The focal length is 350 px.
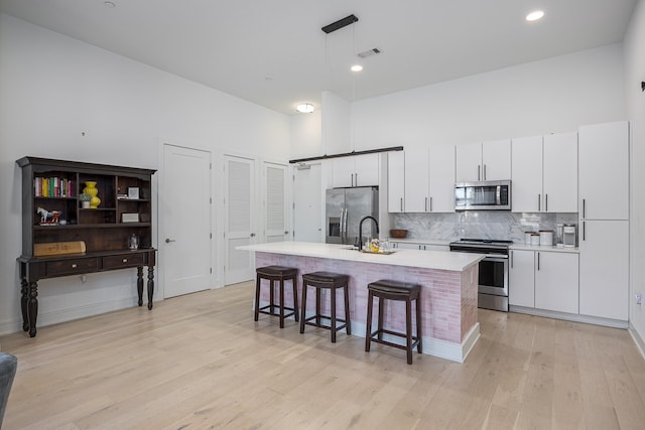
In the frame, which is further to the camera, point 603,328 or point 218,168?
point 218,168

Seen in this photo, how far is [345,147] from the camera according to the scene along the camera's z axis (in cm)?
656

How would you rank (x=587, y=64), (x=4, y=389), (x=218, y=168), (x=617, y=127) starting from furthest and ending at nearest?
(x=218, y=168) > (x=587, y=64) > (x=617, y=127) > (x=4, y=389)

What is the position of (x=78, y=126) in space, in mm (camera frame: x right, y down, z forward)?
(-3025, -1098, 4309)

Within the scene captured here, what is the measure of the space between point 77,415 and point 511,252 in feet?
15.4

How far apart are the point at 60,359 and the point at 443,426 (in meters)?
3.26

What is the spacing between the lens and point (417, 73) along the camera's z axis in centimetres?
530

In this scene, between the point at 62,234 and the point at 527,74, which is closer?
the point at 62,234

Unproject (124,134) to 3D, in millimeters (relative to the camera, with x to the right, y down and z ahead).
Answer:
(-2704, -1101, 4754)

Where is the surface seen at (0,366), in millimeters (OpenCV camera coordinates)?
(-1057, 496, 1143)

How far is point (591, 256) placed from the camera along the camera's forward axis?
399 cm

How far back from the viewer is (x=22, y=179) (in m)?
3.85

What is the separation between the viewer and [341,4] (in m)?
3.55

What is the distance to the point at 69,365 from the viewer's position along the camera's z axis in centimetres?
302

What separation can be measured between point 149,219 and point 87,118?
4.78 ft

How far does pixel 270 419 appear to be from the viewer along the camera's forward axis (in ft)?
7.27

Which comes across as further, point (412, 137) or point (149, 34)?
point (412, 137)

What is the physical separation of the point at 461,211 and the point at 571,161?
1.58m

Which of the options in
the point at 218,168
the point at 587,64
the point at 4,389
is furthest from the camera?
the point at 218,168

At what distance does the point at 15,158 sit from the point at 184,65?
7.83 feet

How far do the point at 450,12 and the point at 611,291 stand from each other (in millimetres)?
3546

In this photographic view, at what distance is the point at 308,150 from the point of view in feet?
23.5

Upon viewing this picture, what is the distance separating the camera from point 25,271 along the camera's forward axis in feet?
12.0
